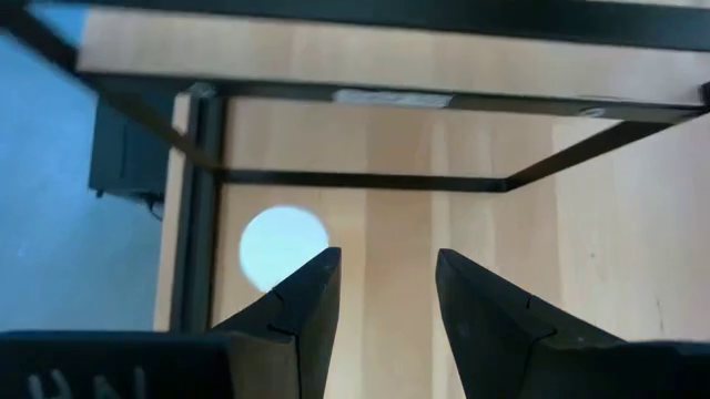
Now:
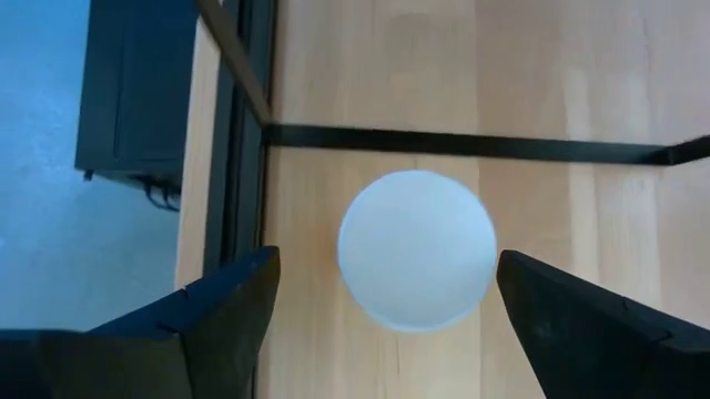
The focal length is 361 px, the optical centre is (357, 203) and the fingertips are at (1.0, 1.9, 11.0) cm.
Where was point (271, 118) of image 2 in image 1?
[221, 166]
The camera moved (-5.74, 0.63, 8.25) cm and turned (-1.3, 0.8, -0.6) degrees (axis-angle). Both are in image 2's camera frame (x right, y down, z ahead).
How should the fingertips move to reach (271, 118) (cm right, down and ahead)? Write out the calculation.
In image 1: (221, 166)
Lens distortion: small
Without the rotation = (221, 166) rotated by (1.3, -0.8, 0.6) degrees = (215, 156)
Parallax in x = 215 - 271 = -56 px
Pixels from centre = 215 - 357 = -142 px
Depth = (focal length · move right - pixels from centre · move ahead) / parallax = (361 · (-5.74) - (-142) · 8.25) / (-56) = (-2072.14 - (-1171.5)) / (-56) = -900.64 / (-56) = 16.1 cm
Right of the camera = (x - centre x) · depth / focal length = (271 - 357) · 16.1 / 361 = -3.8 cm
Down from the camera = (y - centre y) · depth / focal length = (118 - 203) · 16.1 / 361 = -3.8 cm
Offset = (right, down, depth) - fingertips = (-3.8, -3.8, 16.1) - (1.0, 1.9, 11.0) = (-4.8, -5.7, 5.1) cm
Between the fingers? no
